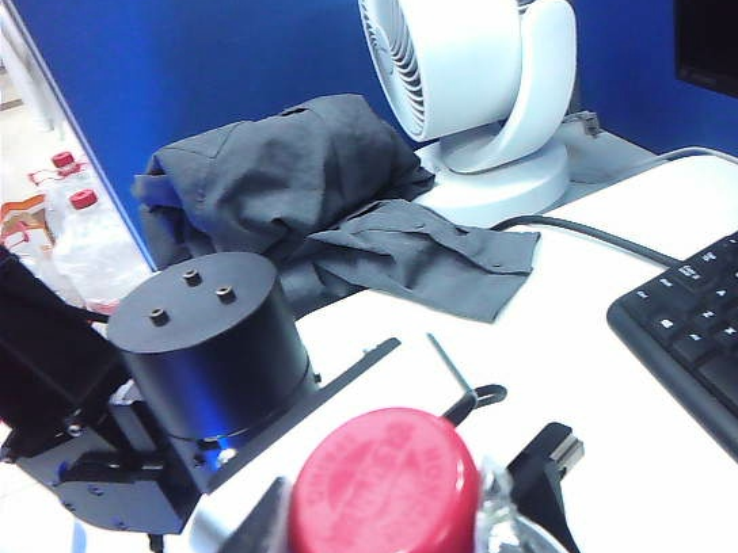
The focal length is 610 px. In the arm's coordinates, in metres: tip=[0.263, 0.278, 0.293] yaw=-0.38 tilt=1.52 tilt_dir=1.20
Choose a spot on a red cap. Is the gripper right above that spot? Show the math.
Red cap: pixel (387, 498)
Spot straight below the gripper: (384, 491)
Offset right in the image ≈ 0.001 m
Offset up in the image ≈ -0.004 m
Image right, in the arm's axes = (cos(yaw), sin(yaw)) = (cos(-0.38), sin(-0.38)) = (0.929, -0.371)
Image up, in the arm's axes = (-sin(yaw), cos(yaw)) = (0.371, 0.929)
Move = offset right · image right + offset up · image up = 0.001 · (0.929, -0.371) + (-0.004) · (0.371, 0.929) = (-0.001, -0.004) m
Target = tip + move = (0.263, 0.278) + (-0.001, -0.004) = (0.262, 0.274) m
Length of the move = √((-0.001)² + (-0.004)²) = 0.004 m
Lined up (within 0.02 m)? 0.004 < 0.02, so yes
